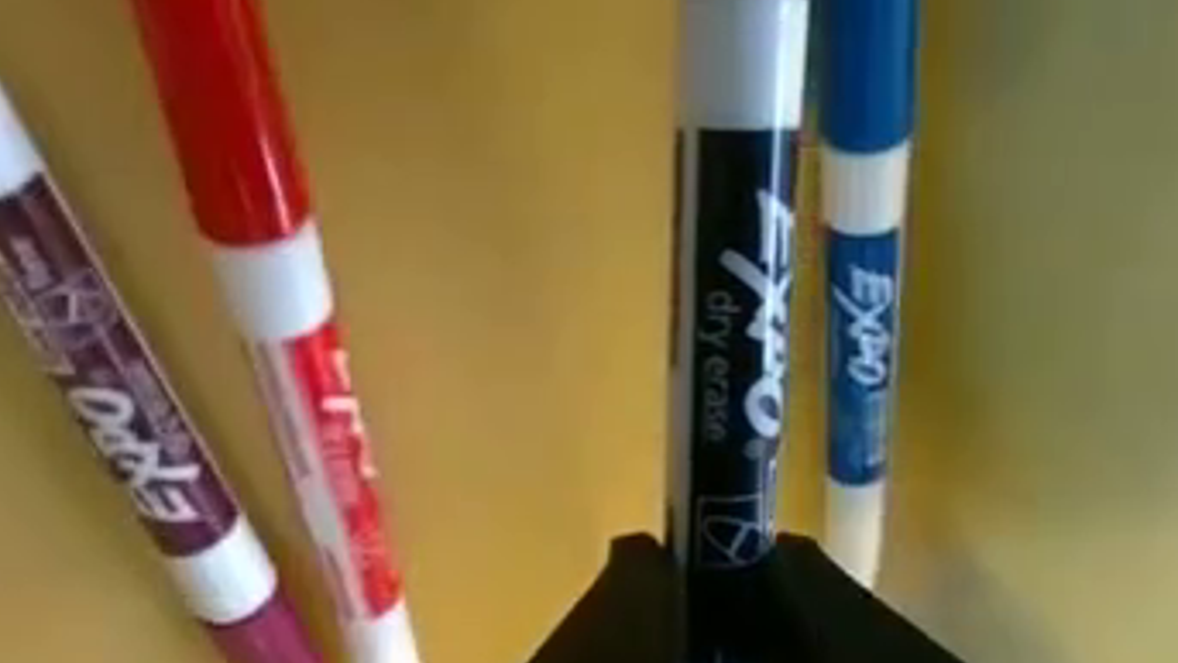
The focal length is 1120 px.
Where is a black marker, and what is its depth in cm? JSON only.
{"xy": [736, 187], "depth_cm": 8.9}
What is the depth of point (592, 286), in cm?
14.5
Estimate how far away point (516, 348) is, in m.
0.146
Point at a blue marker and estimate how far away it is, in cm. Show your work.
Pixel: (870, 118)
Opposite edges: (822, 177), (908, 178)
Size in the image = sqrt((908 - 822)^2 + (178 - 177)^2) = 86 px
Real size: about 1.0 cm
Distance = focal length * real size / size in the image = 1120 * 1.0 / 86 = 13.0 cm
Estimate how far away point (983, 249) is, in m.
0.149
